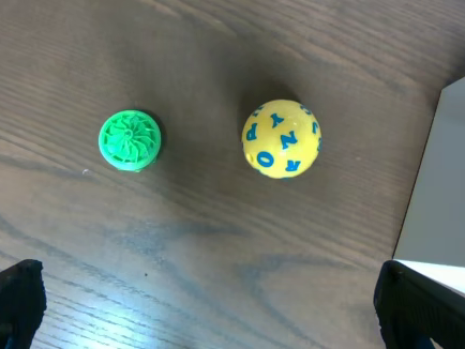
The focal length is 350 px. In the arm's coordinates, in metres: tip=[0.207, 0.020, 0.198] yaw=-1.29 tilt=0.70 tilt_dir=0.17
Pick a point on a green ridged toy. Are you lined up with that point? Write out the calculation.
Green ridged toy: pixel (130, 138)
Going straight down, the gripper lands at: (180, 253)
Gap right in the picture ≈ -0.044 m
Gap up in the picture ≈ 0.092 m
Picture right, in the arm's axes = (cos(yaw), sin(yaw)) = (cos(-1.29), sin(-1.29)) = (0.277, -0.961)
Picture up, in the arm's axes = (-sin(yaw), cos(yaw)) = (0.961, 0.277)
Move = gap right × picture right + gap up × picture up = -0.044 × (0.277, -0.961) + 0.092 × (0.961, 0.277) = (0.076, 0.068) m
Target = tip + move = (0.207, 0.020) + (0.076, 0.068) = (0.283, 0.088) m
Distance to move = √(0.076² + 0.068²) = 0.102 m
Lined up (within 0.02 m)? 0.102 ≥ 0.02, so no
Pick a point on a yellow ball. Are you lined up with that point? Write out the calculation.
Yellow ball: pixel (282, 130)
Going straight down, the gripper lands at: (180, 253)
Gap right in the picture ≈ 0.073 m
Gap up in the picture ≈ 0.092 m
Picture right, in the arm's axes = (cos(yaw), sin(yaw)) = (cos(-1.29), sin(-1.29)) = (0.277, -0.961)
Picture up, in the arm's axes = (-sin(yaw), cos(yaw)) = (0.961, 0.277)
Move = gap right × picture right + gap up × picture up = 0.073 × (0.277, -0.961) + 0.092 × (0.961, 0.277) = (0.109, -0.045) m
Target = tip + move = (0.207, 0.020) + (0.109, -0.045) = (0.316, -0.025) m
Distance to move = √(0.109² + (-0.045)²) = 0.118 m
Lined up (within 0.02 m)? 0.118 ≥ 0.02, so no
